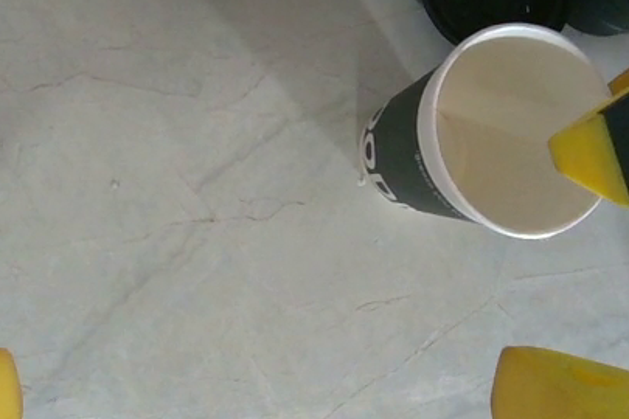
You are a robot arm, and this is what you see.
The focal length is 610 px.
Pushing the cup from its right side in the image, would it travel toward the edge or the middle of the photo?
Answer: the middle
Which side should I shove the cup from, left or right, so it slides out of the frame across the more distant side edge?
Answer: right
